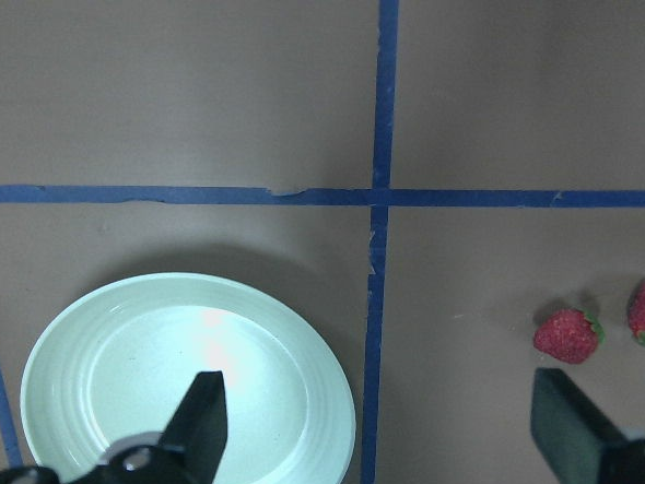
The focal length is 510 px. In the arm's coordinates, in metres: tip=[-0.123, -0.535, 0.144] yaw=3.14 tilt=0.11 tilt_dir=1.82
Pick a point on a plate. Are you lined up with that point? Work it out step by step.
Plate: at (112, 366)
Going straight down, the gripper lands at: (359, 253)
Gap right in the picture ~ -0.151 m
Gap up in the picture ~ -0.066 m
Picture right, in the arm's axes = (cos(yaw), sin(yaw)) = (cos(3.14), sin(3.14)) = (-1.000, 0.002)
Picture up, in the arm's axes = (-sin(yaw), cos(yaw)) = (-0.002, -1.000)
Move = gap right * picture right + gap up * picture up = -0.151 * (-1.000, 0.002) + (-0.066) * (-0.002, -1.000) = (0.151, 0.066) m
Goal = tip + move = (-0.123, -0.535) + (0.151, 0.066) = (0.028, -0.469) m
Length of the move = sqrt(0.151**2 + 0.066**2) = 0.165 m
Lined up (within 0.02 m)? 0.165 >= 0.02, so no
